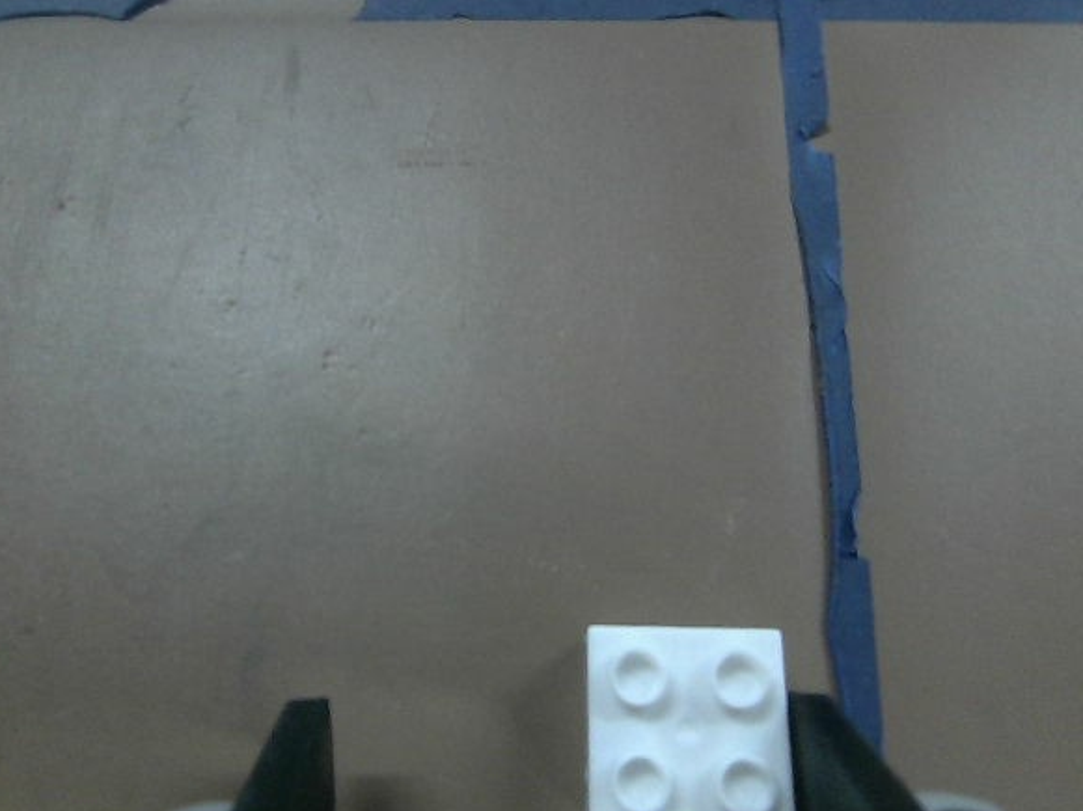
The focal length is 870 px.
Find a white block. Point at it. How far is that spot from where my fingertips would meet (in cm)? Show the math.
Where the fingertips would meet: at (554, 728), depth ~ 16.0 cm
White block: at (692, 761), depth ~ 13.6 cm
Forward = object depth - fingertip depth = 13.6 - 16.0 = -2.4 cm
Right of the fingertips ~ 2.0 cm
Down from the fingertips ~ -0.3 cm
Total distance = sqrt(forward**2 + right**2 + down**2) = sqrt((-2.4)**2 + 2.0**2 + (-0.3)**2) = 3.1 cm
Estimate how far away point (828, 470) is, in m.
0.171
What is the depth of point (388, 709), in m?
0.162
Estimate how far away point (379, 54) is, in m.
0.209
